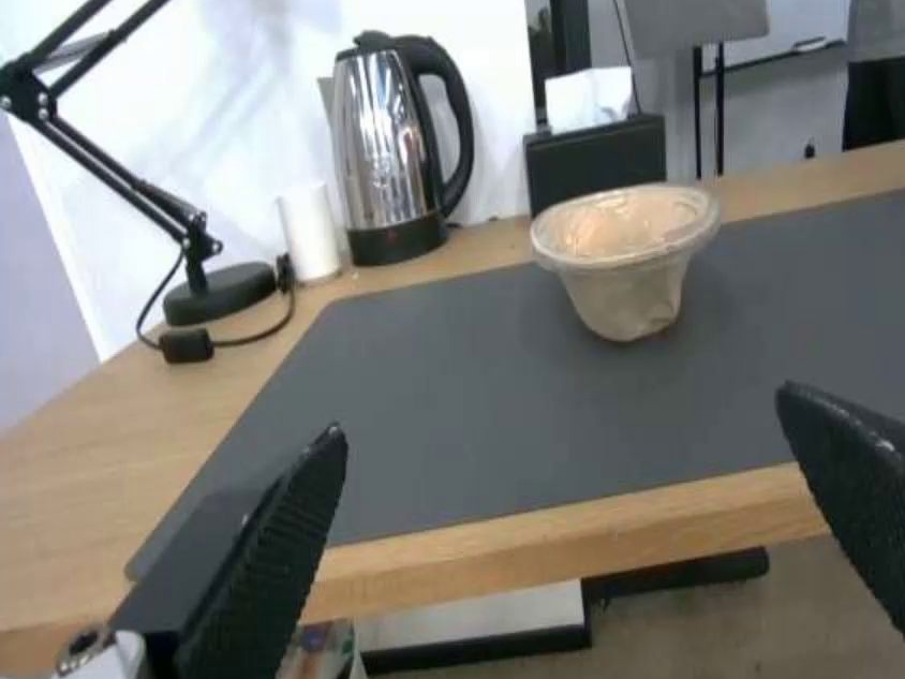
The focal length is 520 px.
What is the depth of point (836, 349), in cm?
34.5
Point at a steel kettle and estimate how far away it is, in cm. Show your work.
Pixel: (398, 198)
Edge pixels: (333, 152), (473, 136)
Span in pixels = sqrt((473 - 333)^2 + (152 - 136)^2) = 141 px
Actual span ≈ 20.0 cm
Distance from the camera = focal length * actual span / span in pixels = 520 * 20.0 / 141 = 73.8 cm
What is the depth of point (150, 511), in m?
0.340
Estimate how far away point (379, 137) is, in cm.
70.2
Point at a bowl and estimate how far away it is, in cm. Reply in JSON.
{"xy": [631, 282], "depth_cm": 36.4}
